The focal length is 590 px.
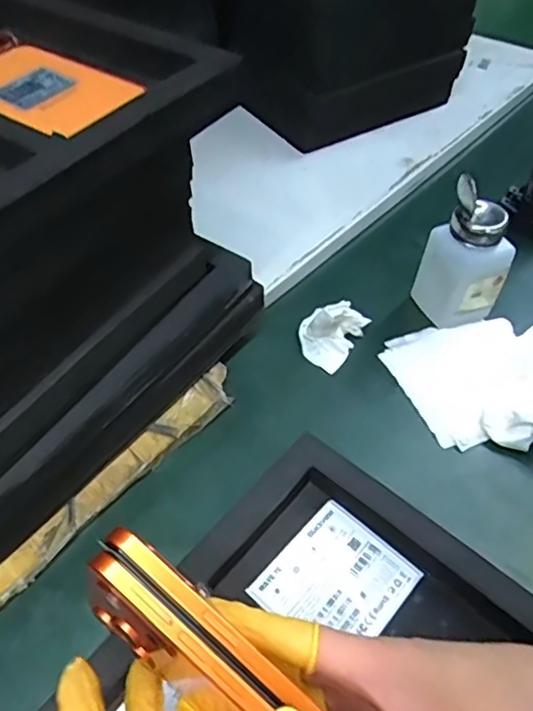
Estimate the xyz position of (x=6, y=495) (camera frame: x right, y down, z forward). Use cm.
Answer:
(-15.6, 8.4, 34.7)

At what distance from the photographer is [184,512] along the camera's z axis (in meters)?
0.404

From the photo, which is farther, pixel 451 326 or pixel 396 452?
pixel 451 326

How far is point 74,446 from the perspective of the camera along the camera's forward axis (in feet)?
1.212

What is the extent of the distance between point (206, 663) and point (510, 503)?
0.282m

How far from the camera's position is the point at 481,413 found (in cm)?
44.9

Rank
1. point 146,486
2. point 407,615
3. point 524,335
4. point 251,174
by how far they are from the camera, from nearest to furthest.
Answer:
1. point 407,615
2. point 146,486
3. point 524,335
4. point 251,174

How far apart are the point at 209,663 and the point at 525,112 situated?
65.3 centimetres

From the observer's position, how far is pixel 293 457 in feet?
1.298

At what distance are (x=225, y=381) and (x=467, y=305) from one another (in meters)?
0.207

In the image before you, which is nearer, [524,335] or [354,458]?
[354,458]

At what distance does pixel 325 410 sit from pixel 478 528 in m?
0.133

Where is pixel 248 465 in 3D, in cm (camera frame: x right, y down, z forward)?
(-1.3, 8.0, 42.8)

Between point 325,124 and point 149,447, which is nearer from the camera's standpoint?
point 149,447

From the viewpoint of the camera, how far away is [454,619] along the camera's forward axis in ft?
1.164

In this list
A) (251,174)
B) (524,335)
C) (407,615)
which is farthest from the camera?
(251,174)

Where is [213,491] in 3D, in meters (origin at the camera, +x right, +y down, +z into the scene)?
(-0.038, 0.096, 0.415)

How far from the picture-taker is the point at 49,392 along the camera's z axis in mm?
348

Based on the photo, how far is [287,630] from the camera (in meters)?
0.248

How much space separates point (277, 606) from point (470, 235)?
0.295m

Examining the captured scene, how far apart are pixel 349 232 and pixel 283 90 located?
170mm

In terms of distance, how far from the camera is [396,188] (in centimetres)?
59.3

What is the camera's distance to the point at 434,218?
1.967 ft
